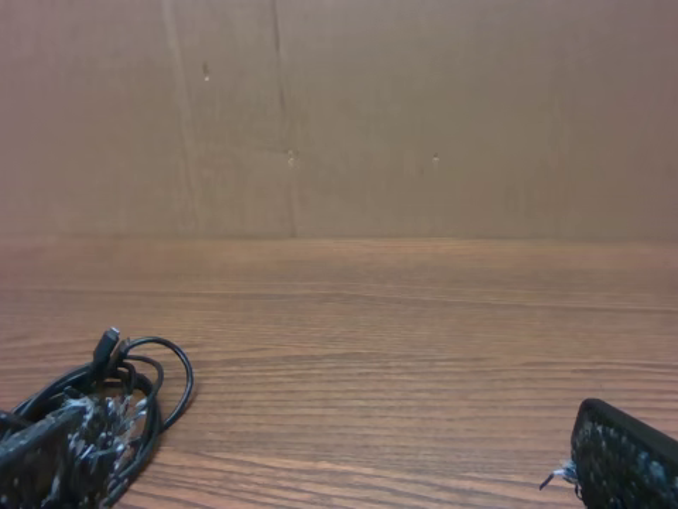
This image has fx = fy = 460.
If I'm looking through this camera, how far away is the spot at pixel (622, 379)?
Its depth is about 35.8 cm.
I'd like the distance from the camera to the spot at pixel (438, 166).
59.1 cm, roughly.
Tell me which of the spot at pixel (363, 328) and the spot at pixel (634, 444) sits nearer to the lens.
It's the spot at pixel (634, 444).
